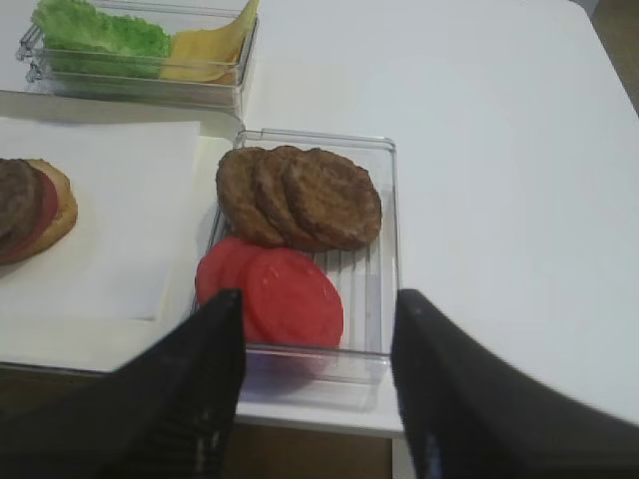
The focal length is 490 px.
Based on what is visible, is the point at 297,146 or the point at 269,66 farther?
the point at 269,66

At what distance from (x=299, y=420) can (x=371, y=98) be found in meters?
0.338

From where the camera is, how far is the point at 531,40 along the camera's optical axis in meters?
0.608

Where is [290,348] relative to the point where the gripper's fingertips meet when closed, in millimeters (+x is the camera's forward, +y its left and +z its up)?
(168, 19, -49)

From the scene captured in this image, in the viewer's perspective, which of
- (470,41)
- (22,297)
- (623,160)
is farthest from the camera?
(470,41)

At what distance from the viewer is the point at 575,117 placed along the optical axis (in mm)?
518

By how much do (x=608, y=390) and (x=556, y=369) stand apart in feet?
0.116

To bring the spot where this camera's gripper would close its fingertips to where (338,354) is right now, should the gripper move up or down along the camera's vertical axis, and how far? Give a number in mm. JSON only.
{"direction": "down", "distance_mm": 52}

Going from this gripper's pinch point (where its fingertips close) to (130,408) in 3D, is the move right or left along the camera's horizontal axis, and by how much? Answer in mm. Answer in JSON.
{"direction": "left", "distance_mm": 25}

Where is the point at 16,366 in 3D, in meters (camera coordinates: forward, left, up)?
(0.304, 0.189, -0.088)

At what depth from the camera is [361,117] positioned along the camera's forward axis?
0.500 m

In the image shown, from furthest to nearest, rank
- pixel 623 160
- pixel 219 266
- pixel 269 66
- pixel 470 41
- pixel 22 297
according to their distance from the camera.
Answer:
pixel 470 41 → pixel 269 66 → pixel 623 160 → pixel 22 297 → pixel 219 266

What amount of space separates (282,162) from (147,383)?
315 mm

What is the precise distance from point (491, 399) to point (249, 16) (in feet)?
1.535

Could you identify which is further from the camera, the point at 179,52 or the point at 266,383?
the point at 179,52

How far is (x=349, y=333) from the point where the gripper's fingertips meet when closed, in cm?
23.3

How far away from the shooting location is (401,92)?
52.8 cm

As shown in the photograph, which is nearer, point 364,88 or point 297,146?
point 297,146

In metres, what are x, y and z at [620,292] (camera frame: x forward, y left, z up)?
(0.385, -0.234, -0.054)

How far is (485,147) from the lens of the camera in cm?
48.1

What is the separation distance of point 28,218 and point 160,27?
26.6cm

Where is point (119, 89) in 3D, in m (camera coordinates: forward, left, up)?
(0.449, 0.186, 0.124)

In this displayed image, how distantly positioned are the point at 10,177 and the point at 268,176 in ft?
0.633

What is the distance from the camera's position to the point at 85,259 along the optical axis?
0.374 m

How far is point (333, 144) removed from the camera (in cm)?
41.1

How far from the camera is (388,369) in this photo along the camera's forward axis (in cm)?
33.9

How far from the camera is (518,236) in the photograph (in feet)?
1.358
